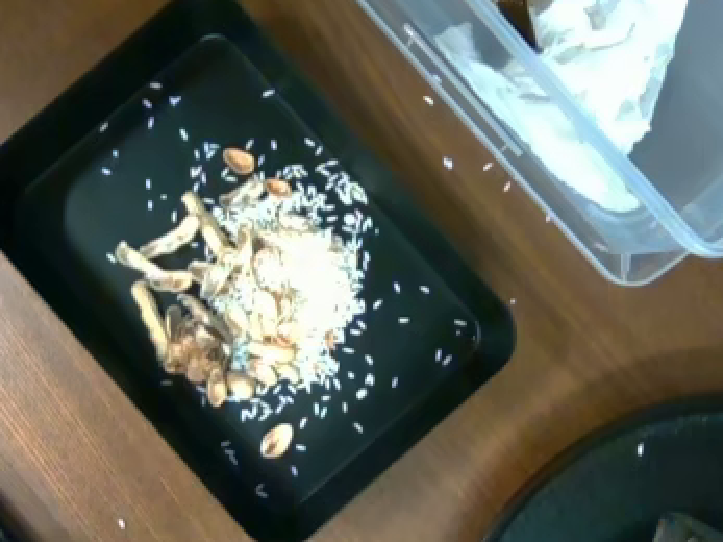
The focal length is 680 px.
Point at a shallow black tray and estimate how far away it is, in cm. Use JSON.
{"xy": [78, 188], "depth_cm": 40.6}
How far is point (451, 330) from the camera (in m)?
0.408
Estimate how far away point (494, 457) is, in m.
0.407
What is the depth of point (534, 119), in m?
0.389
